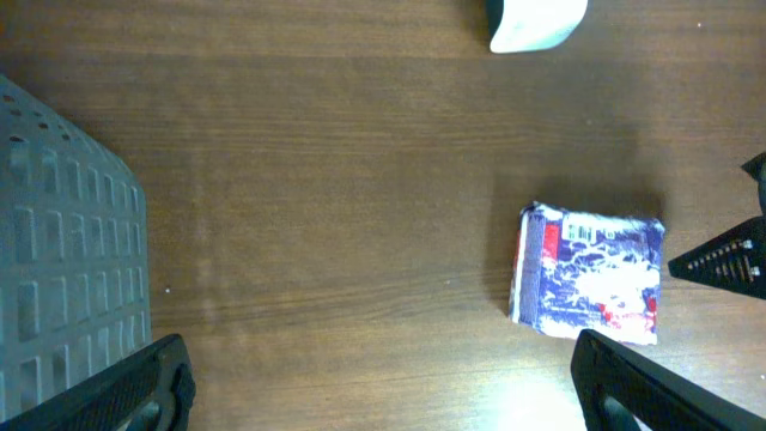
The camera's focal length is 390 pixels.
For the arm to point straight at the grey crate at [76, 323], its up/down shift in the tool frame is 3.4 in down.
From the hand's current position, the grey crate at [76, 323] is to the left.
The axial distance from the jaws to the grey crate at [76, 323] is 4.2 in.
